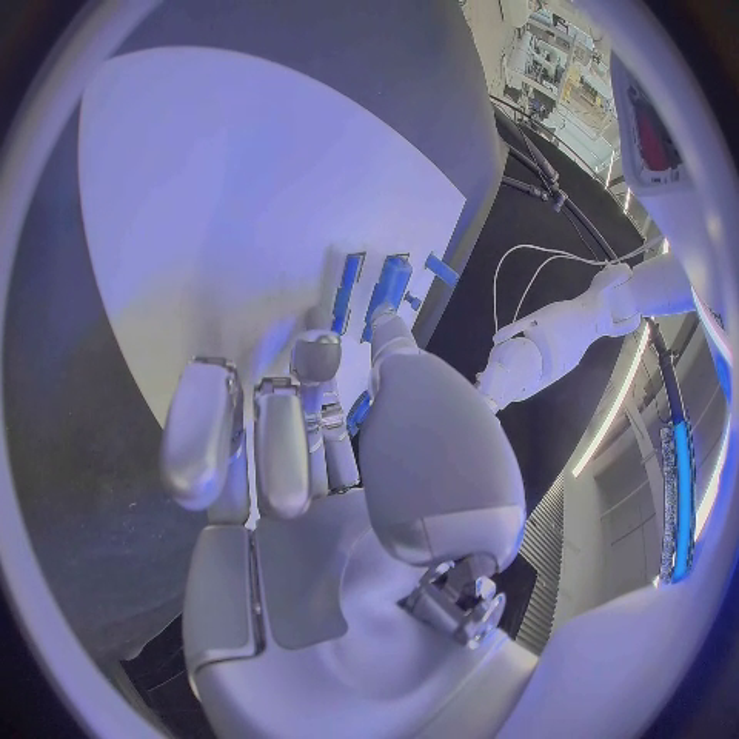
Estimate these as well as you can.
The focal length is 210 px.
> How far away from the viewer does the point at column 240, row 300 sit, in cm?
about 8.6 cm
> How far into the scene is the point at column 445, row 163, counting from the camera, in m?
about 0.167 m
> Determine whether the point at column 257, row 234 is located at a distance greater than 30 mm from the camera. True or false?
true
